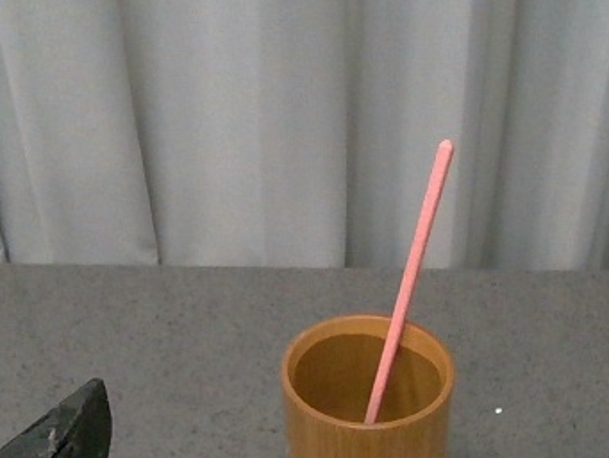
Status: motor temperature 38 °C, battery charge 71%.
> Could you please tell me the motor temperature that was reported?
38 °C
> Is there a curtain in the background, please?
Yes, there is.
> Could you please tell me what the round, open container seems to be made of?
Wood or bamboo
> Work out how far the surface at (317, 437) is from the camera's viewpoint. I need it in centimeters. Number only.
31.9
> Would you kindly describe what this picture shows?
A thin pink stick leans in a round, brown, wood-like cup on a speckled grey surface, with pale grey curtains behind and a dark object at the lower left edge.
